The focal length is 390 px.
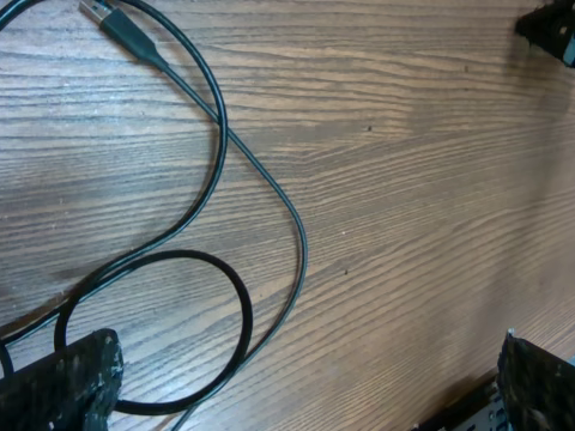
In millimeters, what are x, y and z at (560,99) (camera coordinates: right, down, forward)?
(332, -141, 447)

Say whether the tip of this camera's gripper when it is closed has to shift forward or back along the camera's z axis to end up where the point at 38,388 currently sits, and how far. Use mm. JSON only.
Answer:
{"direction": "back", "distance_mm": 25}

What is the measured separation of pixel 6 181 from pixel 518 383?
23.8cm

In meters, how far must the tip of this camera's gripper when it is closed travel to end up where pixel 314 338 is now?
0.23

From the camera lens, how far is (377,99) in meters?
0.32

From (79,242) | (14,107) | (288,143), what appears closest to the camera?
(14,107)

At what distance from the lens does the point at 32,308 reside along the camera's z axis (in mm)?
221

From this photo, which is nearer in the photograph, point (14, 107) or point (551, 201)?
point (14, 107)

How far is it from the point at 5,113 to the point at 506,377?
24.2 cm

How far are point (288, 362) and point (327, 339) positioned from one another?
38 millimetres

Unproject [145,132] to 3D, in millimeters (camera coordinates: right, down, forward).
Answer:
(-83, -49, 236)

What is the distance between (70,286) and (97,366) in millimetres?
162

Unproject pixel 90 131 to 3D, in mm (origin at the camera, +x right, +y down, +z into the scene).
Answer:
(-108, -47, 223)

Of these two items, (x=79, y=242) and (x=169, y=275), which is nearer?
(x=79, y=242)

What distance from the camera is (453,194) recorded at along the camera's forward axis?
0.38 m

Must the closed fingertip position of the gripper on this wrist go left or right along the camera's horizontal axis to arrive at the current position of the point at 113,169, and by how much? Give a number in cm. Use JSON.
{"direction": "left", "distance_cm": 10.6}

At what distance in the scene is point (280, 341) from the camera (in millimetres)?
300

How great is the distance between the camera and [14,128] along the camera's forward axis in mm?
207

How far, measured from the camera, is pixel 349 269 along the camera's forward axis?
0.32 m

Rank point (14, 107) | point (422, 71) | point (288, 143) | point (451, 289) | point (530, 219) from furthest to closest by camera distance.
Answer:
point (530, 219) > point (451, 289) > point (422, 71) > point (288, 143) > point (14, 107)

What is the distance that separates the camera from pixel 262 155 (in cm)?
27.4

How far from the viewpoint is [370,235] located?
1.081 ft

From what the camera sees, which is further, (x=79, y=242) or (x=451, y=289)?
(x=451, y=289)

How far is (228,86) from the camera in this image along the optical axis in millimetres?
256

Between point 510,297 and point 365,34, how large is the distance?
1.153 ft

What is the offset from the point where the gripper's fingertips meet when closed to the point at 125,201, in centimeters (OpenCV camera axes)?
(-10.1, -4.2, 14.1)

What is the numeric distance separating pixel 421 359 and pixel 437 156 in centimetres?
20.4
